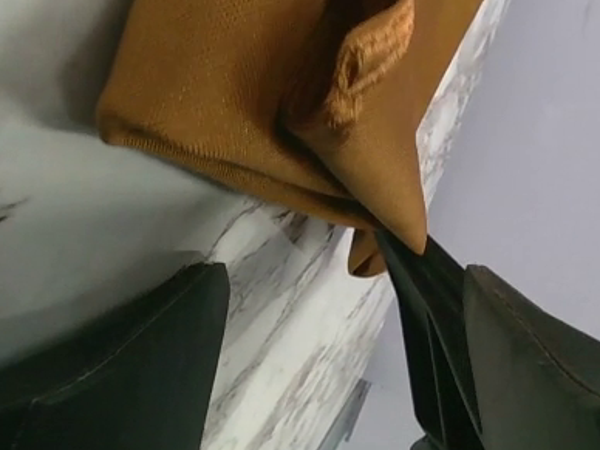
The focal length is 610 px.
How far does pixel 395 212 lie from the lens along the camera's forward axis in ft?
0.498

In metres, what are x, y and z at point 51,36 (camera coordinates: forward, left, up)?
(0.075, 0.029, 0.023)

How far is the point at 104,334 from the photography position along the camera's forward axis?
0.340ft

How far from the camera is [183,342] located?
4.66 inches

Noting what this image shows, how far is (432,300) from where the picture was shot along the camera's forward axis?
0.189m

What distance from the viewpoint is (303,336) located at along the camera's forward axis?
297 millimetres

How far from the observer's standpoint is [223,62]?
0.076 m

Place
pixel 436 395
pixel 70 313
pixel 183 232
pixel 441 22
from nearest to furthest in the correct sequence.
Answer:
pixel 70 313, pixel 183 232, pixel 436 395, pixel 441 22

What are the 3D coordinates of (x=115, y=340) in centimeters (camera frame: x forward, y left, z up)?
(10.0, 2.9, -1.8)

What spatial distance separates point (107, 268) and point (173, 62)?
0.162ft

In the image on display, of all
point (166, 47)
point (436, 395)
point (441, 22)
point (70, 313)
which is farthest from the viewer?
point (441, 22)

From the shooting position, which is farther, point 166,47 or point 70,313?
point 70,313

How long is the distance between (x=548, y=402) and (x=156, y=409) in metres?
0.063

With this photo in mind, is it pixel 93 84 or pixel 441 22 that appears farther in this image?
pixel 441 22

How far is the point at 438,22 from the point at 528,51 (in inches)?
14.65

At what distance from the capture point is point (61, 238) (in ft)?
0.307

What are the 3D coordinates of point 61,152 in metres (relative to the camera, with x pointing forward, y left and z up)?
(0.085, 0.032, 0.010)

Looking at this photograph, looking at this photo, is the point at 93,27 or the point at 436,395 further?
the point at 436,395

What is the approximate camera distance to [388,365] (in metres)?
0.731

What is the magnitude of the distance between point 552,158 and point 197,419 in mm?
553

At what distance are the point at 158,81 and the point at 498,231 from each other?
608mm

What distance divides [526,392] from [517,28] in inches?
22.24

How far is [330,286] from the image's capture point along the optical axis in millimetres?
308
